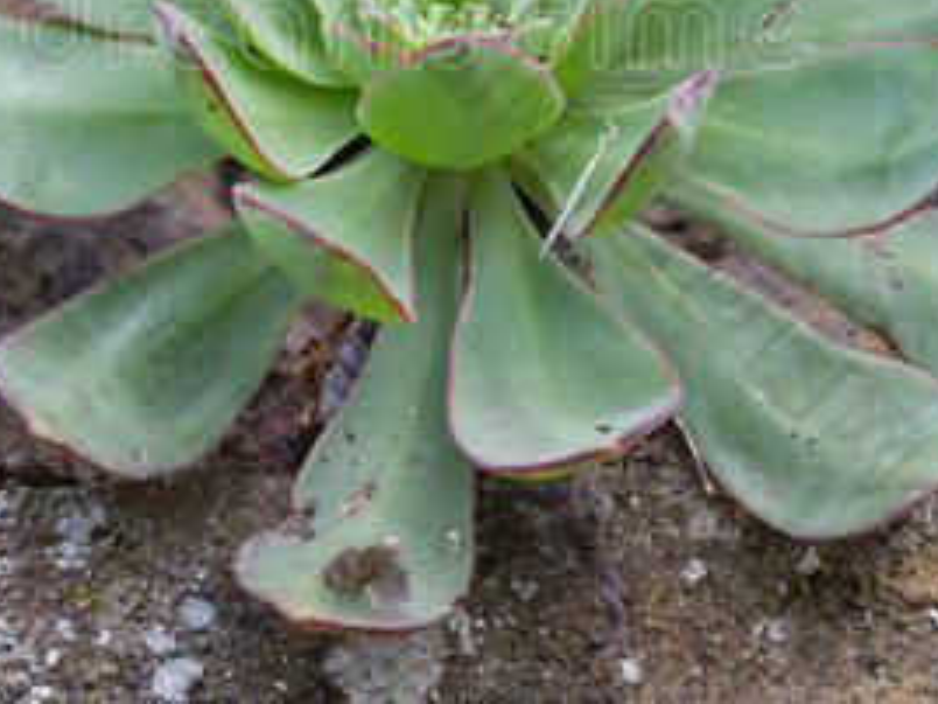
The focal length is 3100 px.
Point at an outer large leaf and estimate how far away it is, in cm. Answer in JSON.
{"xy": [383, 478], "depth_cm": 50.0}
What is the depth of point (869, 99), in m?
0.50
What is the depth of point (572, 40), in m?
0.52
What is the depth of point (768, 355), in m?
0.52
